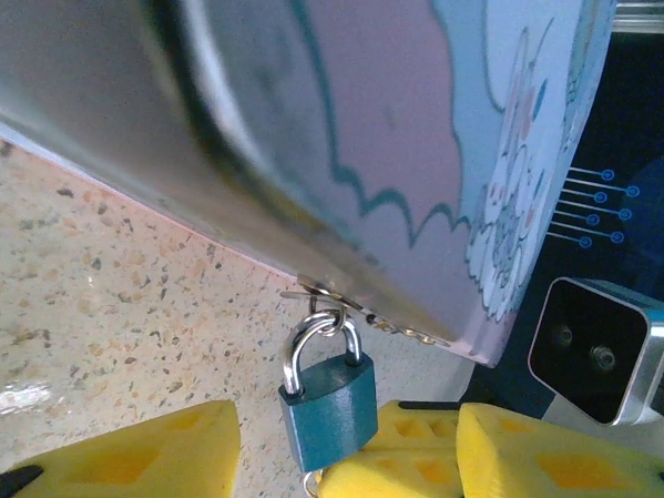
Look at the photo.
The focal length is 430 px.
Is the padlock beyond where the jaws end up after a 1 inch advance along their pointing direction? no
